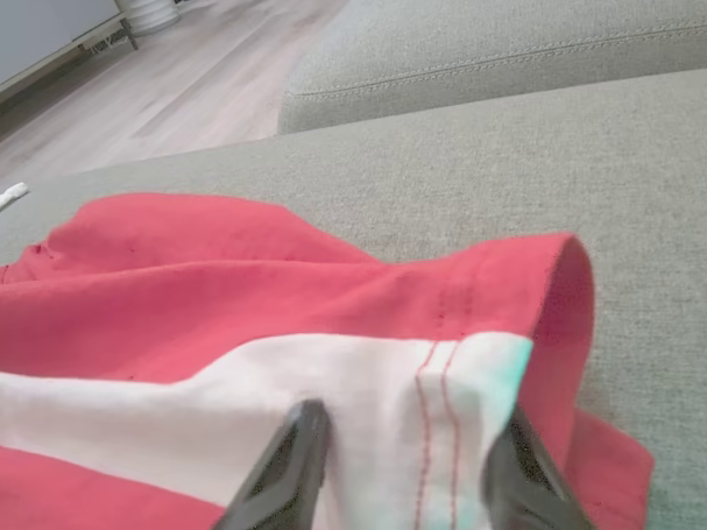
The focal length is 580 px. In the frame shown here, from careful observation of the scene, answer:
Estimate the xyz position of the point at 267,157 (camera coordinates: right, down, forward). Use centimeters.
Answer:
(-5.0, -6.2, 36.3)

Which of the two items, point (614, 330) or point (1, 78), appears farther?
point (1, 78)

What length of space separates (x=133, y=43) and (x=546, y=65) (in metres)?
3.082

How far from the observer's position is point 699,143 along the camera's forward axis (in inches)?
9.45

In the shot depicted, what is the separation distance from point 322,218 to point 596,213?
0.389ft

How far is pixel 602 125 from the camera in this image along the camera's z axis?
279 millimetres

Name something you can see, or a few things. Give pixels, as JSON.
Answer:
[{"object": "hem", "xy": [452, 371]}]

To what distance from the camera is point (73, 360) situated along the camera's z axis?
7.03 inches

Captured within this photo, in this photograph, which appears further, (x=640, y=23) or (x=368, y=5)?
(x=368, y=5)

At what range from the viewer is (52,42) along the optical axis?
2.686 m

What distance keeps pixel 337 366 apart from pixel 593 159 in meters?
0.184

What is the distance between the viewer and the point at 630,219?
0.206 m

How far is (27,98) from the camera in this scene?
9.723 ft

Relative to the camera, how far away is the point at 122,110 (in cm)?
227.8

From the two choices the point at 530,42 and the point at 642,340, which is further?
the point at 530,42

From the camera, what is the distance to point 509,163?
267mm

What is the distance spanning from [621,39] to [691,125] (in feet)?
0.966

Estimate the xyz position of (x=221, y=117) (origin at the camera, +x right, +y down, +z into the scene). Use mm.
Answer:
(-393, -437, 1874)
